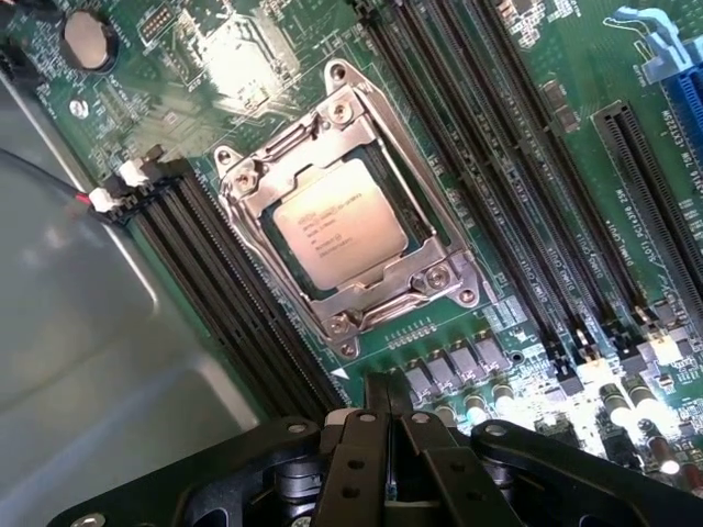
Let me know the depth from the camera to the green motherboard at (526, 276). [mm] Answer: Roughly 156 mm.
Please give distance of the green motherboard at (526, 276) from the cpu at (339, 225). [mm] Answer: Roughly 71 mm.
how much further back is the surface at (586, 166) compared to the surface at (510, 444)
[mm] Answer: Roughly 46 mm.
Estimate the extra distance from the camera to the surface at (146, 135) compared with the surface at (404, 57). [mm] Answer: Roughly 37 mm.
